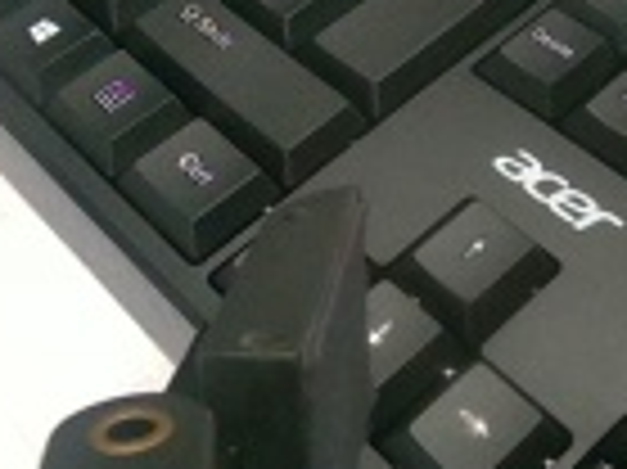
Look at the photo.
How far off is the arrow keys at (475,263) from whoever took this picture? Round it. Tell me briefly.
Looks like 6 inches.
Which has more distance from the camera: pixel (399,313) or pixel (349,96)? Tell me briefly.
Pixel (349,96) sits farther back.
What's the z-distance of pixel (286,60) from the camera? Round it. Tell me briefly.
It's about 7 inches away.
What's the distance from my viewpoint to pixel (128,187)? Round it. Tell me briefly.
The camera is 6 inches from pixel (128,187).
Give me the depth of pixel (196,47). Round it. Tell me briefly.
7 inches.
